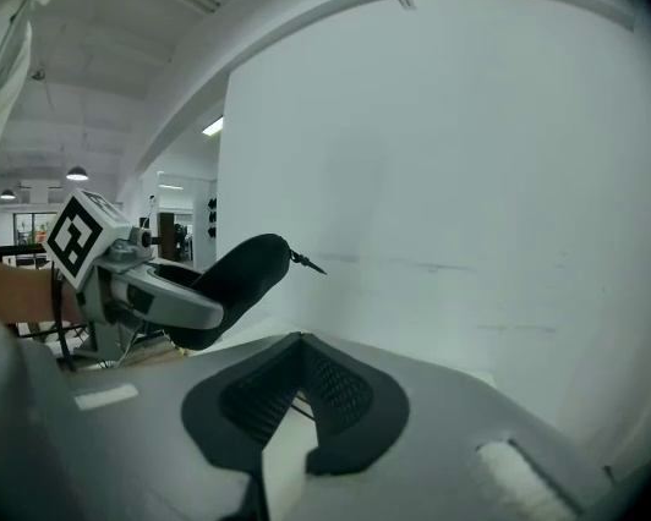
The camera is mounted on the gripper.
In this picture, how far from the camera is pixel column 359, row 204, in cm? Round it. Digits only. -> 51
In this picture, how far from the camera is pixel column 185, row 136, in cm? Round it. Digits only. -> 272
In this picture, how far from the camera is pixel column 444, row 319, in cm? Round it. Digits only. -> 45
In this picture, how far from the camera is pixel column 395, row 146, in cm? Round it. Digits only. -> 44
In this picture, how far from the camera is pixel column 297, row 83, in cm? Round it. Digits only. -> 53
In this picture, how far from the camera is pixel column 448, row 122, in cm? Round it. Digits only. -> 37
